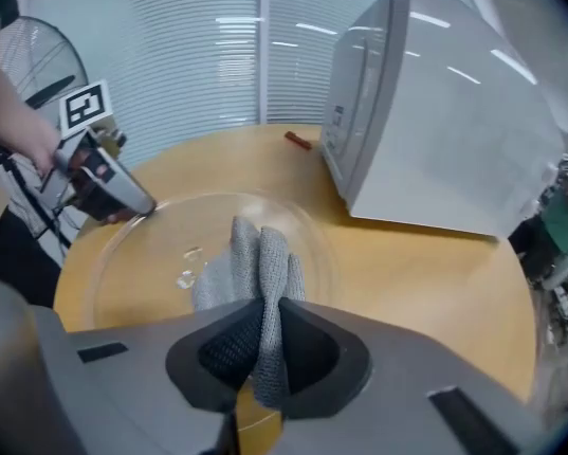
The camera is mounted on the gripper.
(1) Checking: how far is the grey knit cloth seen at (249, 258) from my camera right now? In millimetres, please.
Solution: Maybe 122 mm.
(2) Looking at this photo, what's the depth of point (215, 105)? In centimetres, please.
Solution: I'd say 53.6 cm.
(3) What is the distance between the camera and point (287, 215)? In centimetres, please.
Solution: I'd estimate 19.7 cm.
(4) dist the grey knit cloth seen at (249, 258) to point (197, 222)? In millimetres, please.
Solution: About 101 mm apart.
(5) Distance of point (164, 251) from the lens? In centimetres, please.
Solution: 14.5 cm, roughly.
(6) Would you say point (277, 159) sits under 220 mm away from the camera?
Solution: No
